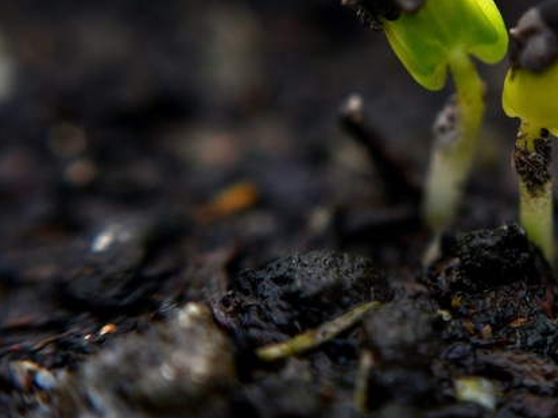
The pale green stem at pixel (454, 147) length in centimeters? A rough figure will do.
About 2 centimetres.
please estimate depth for the sprout at pixel (433, 43)
In centimeters, please. A rough figure will do.
Roughly 9 centimetres.
